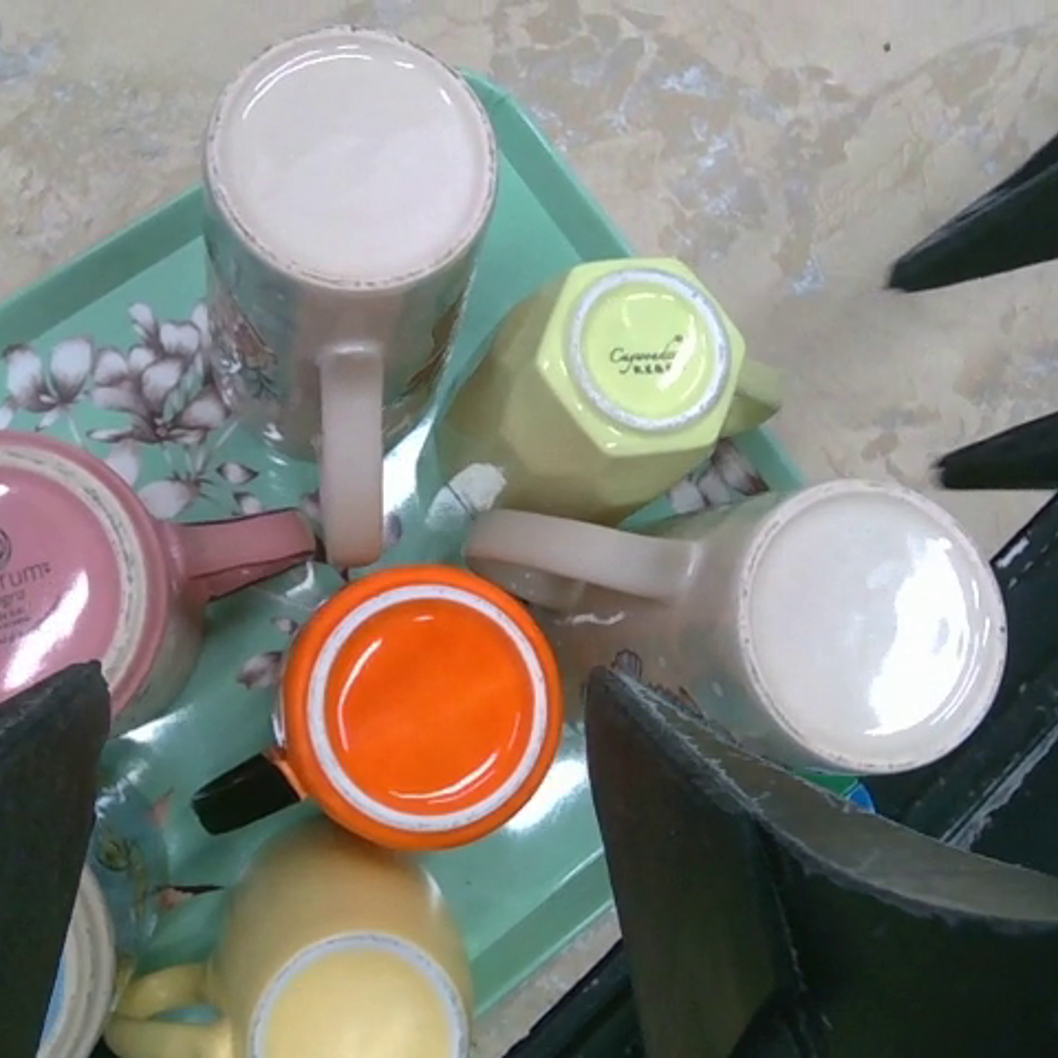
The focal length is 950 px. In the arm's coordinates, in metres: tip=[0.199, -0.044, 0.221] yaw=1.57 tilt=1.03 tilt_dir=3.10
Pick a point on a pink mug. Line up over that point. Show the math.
Pink mug: pixel (7, 574)
Where the gripper would land: (329, 702)
Gap right in the picture ~ -0.081 m
Gap up in the picture ~ 0.030 m
Picture right, in the arm's axes = (cos(yaw), sin(yaw)) = (cos(1.57), sin(1.57)) = (0.001, 1.000)
Picture up, in the arm's axes = (-sin(yaw), cos(yaw)) = (-1.000, 0.001)
Move = gap right * picture right + gap up * picture up = -0.081 * (0.001, 1.000) + 0.030 * (-1.000, 0.001) = (-0.030, -0.081) m
Target = tip + move = (0.199, -0.044) + (-0.030, -0.081) = (0.169, -0.125) m
Distance to move = sqrt((-0.030)**2 + (-0.081)**2) = 0.086 m
Lined up before moving (within 0.02 m)? 0.086 >= 0.02, so no
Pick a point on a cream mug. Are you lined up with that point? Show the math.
Cream mug: pixel (331, 975)
Where the gripper would land: (329, 702)
Gap right in the picture ~ 0.002 m
Gap up in the picture ~ -0.069 m
Picture right, in the arm's axes = (cos(yaw), sin(yaw)) = (cos(1.57), sin(1.57)) = (0.001, 1.000)
Picture up, in the arm's axes = (-sin(yaw), cos(yaw)) = (-1.000, 0.001)
Move = gap right * picture right + gap up * picture up = 0.002 * (0.001, 1.000) + (-0.069) * (-1.000, 0.001) = (0.069, 0.002) m
Target = tip + move = (0.199, -0.044) + (0.069, 0.002) = (0.268, -0.042) m
Distance to move = sqrt(0.069**2 + 0.002**2) = 0.069 m
Lined up (within 0.02 m)? 0.069 >= 0.02, so no
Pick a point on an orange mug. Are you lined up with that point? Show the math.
Orange mug: pixel (417, 693)
Where the gripper would land: (329, 702)
Gap right in the picture ~ 0.025 m
Gap up in the picture ~ 0.002 m
Picture right, in the arm's axes = (cos(yaw), sin(yaw)) = (cos(1.57), sin(1.57)) = (0.001, 1.000)
Picture up, in the arm's axes = (-sin(yaw), cos(yaw)) = (-1.000, 0.001)
Move = gap right * picture right + gap up * picture up = 0.025 * (0.001, 1.000) + 0.002 * (-1.000, 0.001) = (-0.002, 0.025) m
Target = tip + move = (0.199, -0.044) + (-0.002, 0.025) = (0.197, -0.019) m
Distance to move = sqrt((-0.002)**2 + 0.025**2) = 0.025 m
Lined up (within 0.02 m)? 0.025 >= 0.02, so no
